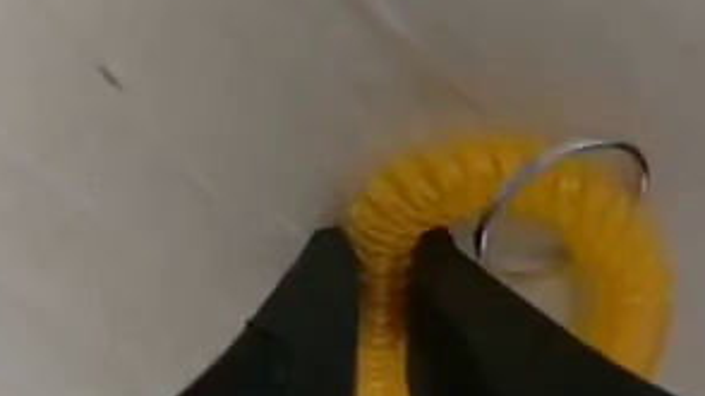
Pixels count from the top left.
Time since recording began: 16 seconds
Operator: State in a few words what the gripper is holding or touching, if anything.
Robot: A yellow coiled cord
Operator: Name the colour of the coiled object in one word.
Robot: Yellow
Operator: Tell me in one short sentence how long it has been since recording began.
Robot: It has been 16 seconds since recording began.
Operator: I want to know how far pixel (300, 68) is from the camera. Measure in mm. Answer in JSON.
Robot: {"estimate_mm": 92}
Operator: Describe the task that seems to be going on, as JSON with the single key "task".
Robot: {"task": "picking up or moving a coiled cord with a metal ring"}
